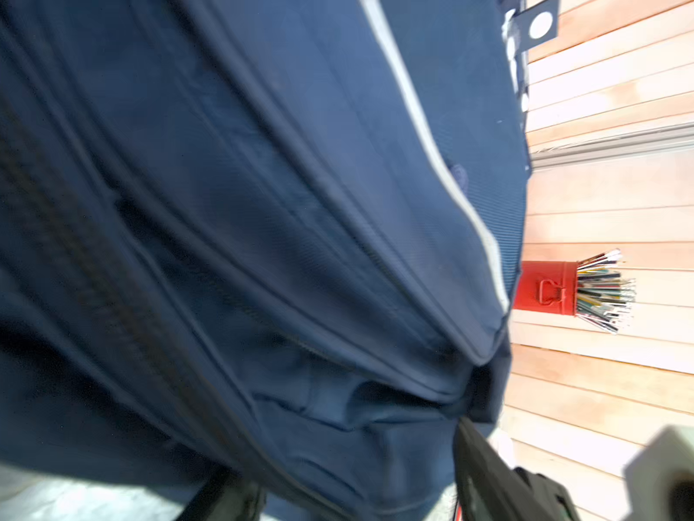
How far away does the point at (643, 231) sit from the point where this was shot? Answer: 59.4 cm
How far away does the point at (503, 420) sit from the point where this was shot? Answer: 66.3 cm
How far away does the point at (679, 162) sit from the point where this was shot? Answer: 58.1 cm
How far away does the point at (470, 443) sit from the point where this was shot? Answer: 7.6 cm
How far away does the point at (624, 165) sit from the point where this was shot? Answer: 63.7 cm
